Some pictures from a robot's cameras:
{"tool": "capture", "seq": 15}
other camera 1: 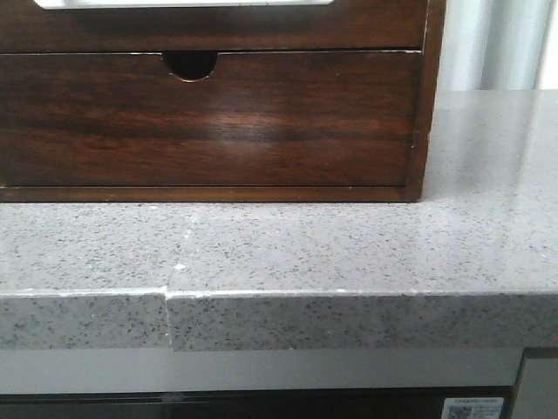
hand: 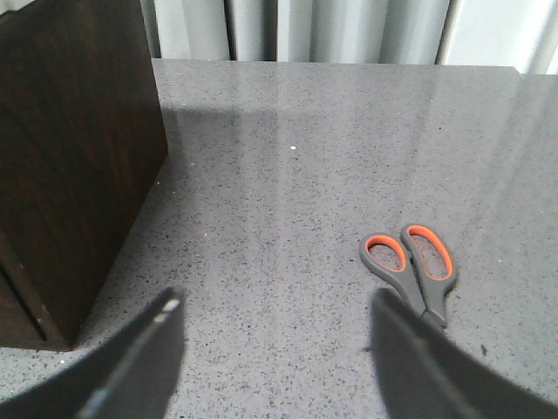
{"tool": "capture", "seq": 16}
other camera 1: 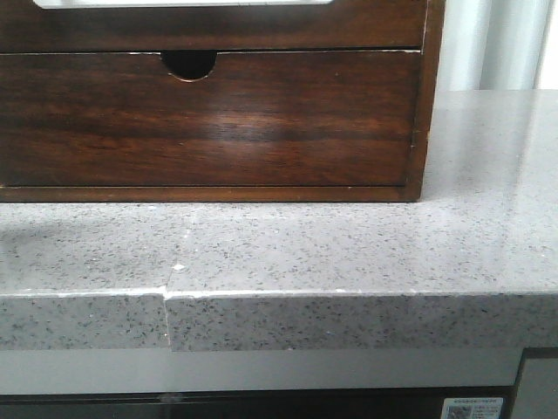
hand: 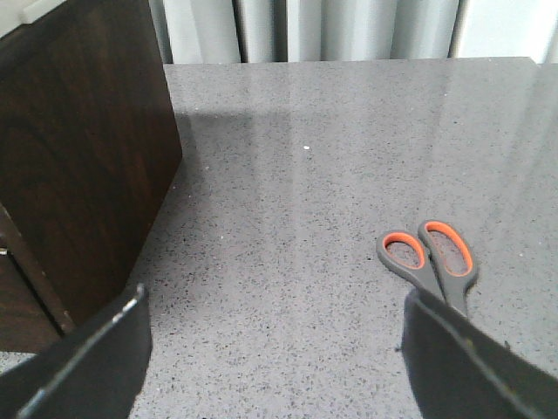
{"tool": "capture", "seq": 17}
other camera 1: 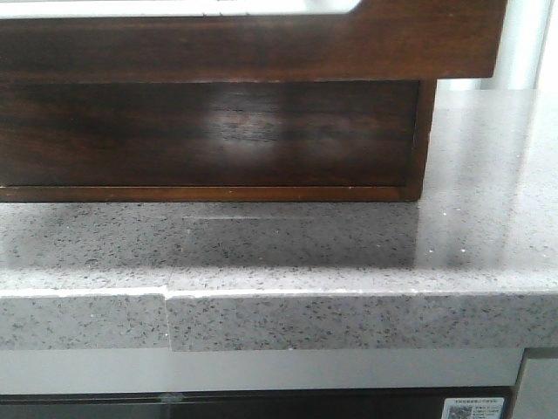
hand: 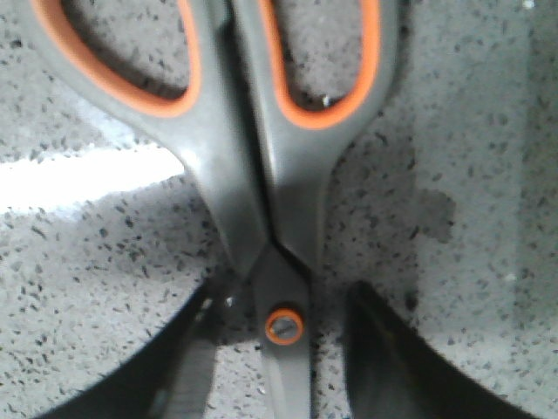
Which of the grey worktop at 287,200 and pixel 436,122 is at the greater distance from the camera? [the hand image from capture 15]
Pixel 436,122
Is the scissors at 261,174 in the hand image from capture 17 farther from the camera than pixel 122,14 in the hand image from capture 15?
No
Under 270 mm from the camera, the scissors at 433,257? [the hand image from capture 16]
No
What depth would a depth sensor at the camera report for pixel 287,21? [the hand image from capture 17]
99 mm
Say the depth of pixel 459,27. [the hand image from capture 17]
101 mm
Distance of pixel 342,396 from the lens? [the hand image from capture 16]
285 mm
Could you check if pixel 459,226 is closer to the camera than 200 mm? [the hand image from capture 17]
Yes
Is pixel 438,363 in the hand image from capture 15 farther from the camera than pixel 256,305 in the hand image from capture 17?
No
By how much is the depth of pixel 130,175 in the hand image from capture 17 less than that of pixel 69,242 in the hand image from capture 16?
159 mm
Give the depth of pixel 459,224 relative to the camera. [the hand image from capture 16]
399 mm
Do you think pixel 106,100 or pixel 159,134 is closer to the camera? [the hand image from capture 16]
Pixel 106,100
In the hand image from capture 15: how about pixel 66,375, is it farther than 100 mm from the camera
No
